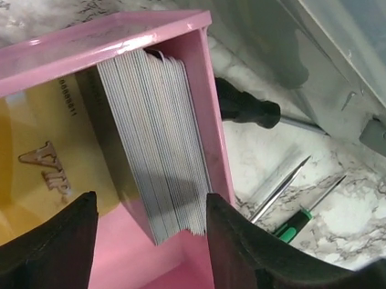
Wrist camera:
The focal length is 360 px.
Which sits further from the lens, the pink tray near column 170, row 25 or the yellow card near column 21, row 166? Answer: the yellow card
Say whether the large grey-green toolbox near column 345, row 16 is located less than 0.06 m from the camera that shot this. Answer: no
What's the distance to point column 210, row 206 from the camera position? Answer: approx. 0.133 m
How far does the camera sit from point column 159, row 137? Answer: approx. 0.135 m
Where along the depth axis is point column 359, row 115, counting from the camera? Answer: approx. 0.176 m
What is the depth value of point column 352, row 42? Answer: approx. 0.094 m
Any idea how far the large grey-green toolbox near column 345, row 16 is from the yellow card near column 21, row 166? Answer: approx. 0.134 m
